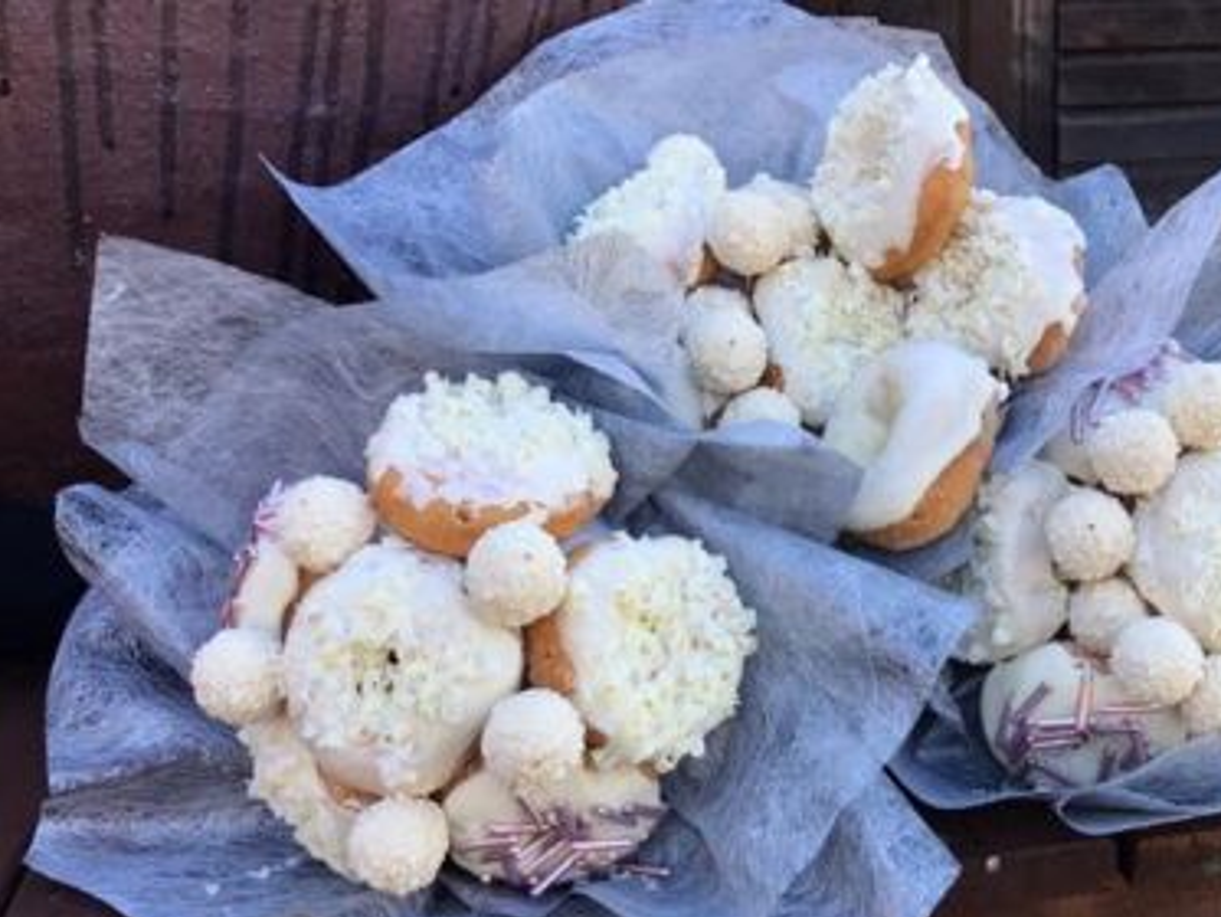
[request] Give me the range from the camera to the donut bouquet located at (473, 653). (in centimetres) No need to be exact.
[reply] 88 cm
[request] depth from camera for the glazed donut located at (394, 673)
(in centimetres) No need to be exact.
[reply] 88 cm
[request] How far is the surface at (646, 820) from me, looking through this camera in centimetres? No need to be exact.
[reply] 93 cm
